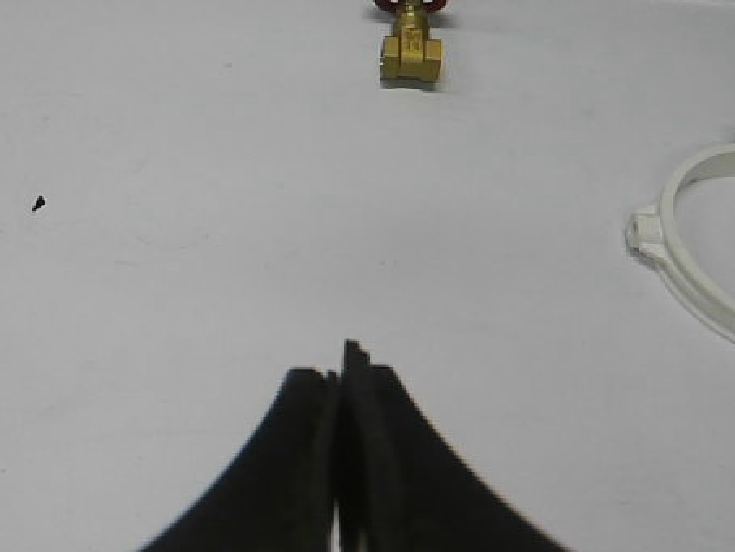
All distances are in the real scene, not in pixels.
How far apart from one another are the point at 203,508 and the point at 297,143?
1.200 feet

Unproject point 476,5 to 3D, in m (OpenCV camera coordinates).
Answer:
(0.071, -0.176, 0.516)

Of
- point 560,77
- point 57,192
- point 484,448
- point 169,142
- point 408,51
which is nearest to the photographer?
point 484,448

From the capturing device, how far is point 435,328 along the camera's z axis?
376mm

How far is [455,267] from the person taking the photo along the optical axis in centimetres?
39.7

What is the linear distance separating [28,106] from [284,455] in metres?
0.392

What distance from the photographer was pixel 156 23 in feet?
1.556

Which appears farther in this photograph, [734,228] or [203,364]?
[734,228]

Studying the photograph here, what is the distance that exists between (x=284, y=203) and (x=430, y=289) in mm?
88

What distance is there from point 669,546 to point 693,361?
0.090m

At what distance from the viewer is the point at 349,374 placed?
0.120 metres

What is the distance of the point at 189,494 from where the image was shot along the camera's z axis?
320 millimetres

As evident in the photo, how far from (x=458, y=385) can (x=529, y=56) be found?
234mm

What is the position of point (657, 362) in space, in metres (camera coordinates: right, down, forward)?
(0.134, 0.040, 0.378)

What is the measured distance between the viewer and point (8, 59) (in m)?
0.444

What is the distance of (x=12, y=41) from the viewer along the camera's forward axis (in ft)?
1.485

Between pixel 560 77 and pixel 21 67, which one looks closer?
pixel 21 67

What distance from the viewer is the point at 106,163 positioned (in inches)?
16.11

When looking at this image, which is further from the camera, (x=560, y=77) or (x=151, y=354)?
(x=560, y=77)

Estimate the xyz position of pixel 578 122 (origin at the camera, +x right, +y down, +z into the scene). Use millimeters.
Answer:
(122, -89, 463)

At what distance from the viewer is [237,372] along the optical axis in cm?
35.2

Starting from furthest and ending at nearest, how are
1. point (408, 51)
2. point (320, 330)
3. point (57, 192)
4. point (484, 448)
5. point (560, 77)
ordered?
1. point (560, 77)
2. point (408, 51)
3. point (57, 192)
4. point (320, 330)
5. point (484, 448)

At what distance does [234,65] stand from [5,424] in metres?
0.238
